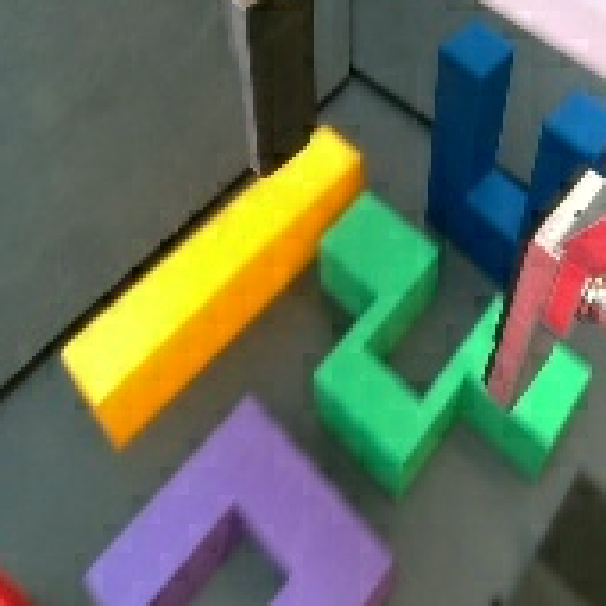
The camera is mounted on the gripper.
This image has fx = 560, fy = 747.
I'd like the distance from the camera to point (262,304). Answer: 0.358 meters
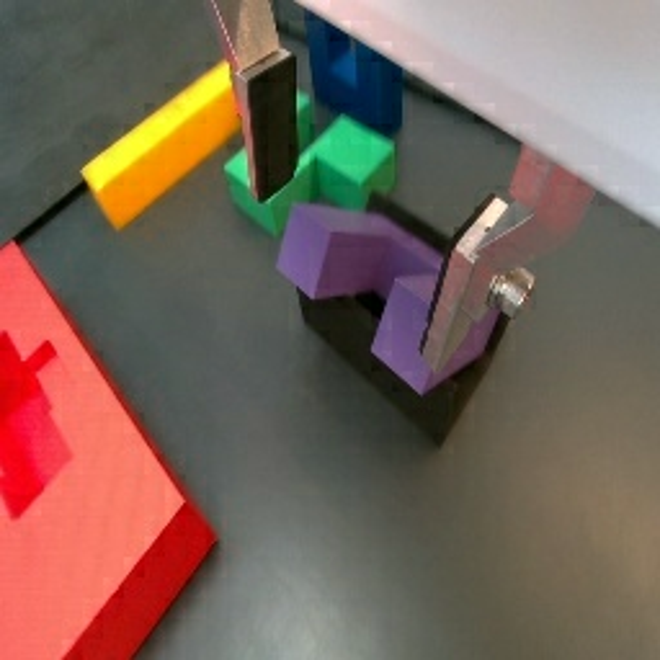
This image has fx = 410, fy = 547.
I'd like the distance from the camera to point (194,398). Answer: 0.284 meters
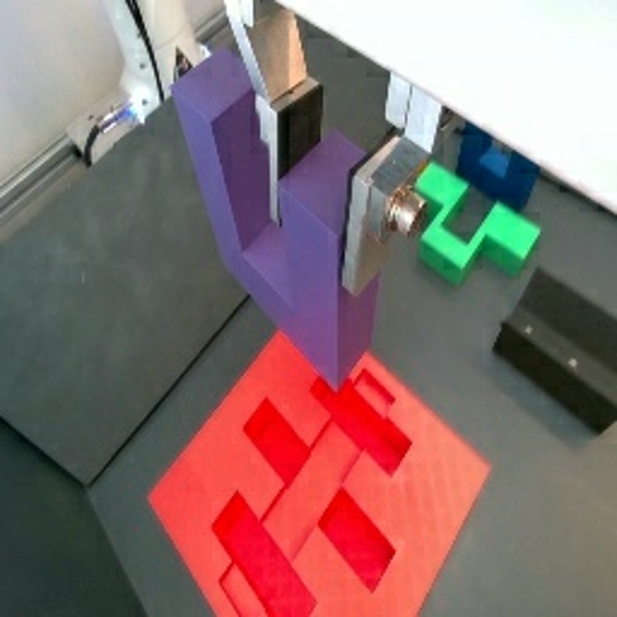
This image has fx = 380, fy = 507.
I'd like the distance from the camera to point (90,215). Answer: 0.420 meters
